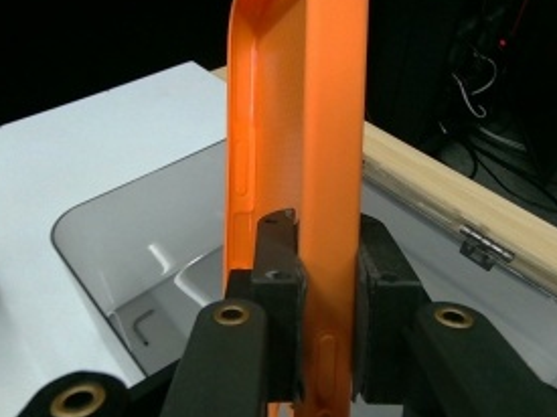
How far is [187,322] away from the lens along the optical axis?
306 mm

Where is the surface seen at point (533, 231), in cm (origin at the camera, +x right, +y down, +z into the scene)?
(23.3, 2.1, 40.2)

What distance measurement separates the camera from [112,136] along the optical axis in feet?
1.537

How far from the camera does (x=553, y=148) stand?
139.3 centimetres

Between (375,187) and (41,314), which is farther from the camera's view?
(41,314)

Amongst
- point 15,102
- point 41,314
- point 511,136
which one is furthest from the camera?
point 511,136

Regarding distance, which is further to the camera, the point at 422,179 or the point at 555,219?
the point at 555,219

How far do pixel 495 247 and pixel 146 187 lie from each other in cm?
20.5

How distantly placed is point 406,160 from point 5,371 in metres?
0.404

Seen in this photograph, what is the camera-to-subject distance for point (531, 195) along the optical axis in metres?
1.480

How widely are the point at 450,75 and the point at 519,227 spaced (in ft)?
3.946

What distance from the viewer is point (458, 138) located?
1.665 m

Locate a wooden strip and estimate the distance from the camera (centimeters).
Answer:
[495,225], 41.0 centimeters

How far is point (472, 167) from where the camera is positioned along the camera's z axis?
158.3 cm

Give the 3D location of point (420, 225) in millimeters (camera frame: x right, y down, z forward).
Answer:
(85, 10, 266)

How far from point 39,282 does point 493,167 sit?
1587 millimetres

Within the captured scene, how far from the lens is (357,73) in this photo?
0.251 feet

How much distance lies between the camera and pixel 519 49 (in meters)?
1.609
